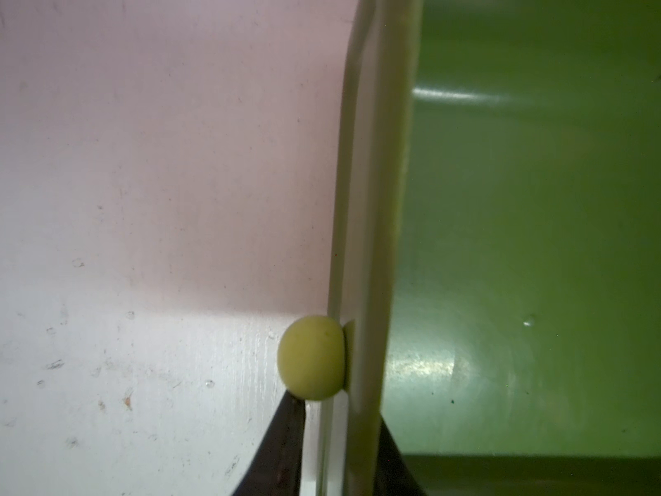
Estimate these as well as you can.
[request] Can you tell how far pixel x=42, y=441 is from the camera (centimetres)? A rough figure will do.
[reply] 13 centimetres
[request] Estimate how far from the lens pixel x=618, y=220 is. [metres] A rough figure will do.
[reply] 0.12 metres
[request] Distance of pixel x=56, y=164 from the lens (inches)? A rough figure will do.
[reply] 4 inches
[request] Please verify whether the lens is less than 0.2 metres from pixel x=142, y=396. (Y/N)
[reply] Y
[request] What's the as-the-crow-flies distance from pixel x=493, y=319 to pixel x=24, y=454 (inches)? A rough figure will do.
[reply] 9 inches
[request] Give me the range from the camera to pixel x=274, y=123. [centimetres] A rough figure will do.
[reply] 11 centimetres
